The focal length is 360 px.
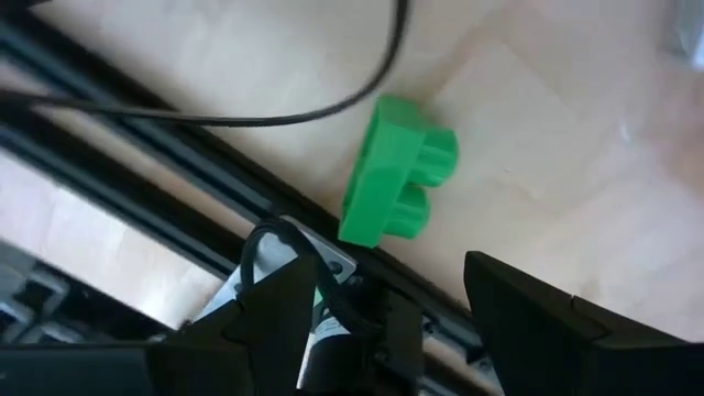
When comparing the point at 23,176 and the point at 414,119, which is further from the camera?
the point at 23,176

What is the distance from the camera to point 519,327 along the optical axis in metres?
0.075

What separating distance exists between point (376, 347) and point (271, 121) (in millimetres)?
113

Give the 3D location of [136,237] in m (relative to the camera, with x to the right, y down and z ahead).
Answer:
(-0.137, 0.022, 0.222)

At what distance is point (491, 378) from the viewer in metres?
0.224

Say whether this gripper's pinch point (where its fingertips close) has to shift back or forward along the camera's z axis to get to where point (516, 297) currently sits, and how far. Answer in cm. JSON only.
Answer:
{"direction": "back", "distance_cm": 3.3}

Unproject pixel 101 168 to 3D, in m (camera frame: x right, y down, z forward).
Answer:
(-0.131, -0.017, 0.182)

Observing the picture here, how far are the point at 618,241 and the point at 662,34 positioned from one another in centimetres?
9.9

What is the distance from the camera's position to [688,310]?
0.200m

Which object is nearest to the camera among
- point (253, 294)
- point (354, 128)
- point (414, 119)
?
point (253, 294)

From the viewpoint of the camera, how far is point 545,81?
0.140m

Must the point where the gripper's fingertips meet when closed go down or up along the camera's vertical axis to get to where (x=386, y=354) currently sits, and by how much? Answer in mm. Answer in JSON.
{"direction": "down", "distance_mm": 49}

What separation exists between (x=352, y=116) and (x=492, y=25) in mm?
65

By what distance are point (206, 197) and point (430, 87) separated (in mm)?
128

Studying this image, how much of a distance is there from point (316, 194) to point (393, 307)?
69 mm

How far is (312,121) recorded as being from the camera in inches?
6.45

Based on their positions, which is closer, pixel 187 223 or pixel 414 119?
pixel 414 119

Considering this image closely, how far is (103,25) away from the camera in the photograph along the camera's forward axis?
152 mm

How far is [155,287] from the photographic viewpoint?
24.9 cm

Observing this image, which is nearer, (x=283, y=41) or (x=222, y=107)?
(x=283, y=41)

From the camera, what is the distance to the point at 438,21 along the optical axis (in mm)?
133

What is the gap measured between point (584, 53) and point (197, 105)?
16.4 centimetres

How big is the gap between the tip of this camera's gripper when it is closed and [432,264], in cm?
10.4

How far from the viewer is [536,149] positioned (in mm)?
157

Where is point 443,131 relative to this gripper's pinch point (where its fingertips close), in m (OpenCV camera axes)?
(0.026, -0.048, 0.037)

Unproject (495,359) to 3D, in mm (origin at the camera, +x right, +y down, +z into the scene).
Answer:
(35, 39, 87)

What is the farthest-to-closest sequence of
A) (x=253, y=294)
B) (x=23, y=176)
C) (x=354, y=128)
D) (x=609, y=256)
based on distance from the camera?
(x=23, y=176)
(x=609, y=256)
(x=354, y=128)
(x=253, y=294)
